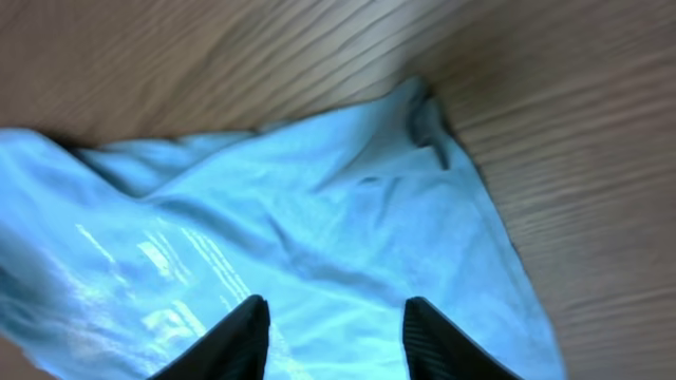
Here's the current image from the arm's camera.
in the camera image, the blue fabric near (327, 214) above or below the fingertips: above
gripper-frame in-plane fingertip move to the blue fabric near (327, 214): 1cm left / 6cm down
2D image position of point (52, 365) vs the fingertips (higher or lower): lower
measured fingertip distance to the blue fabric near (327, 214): 18cm
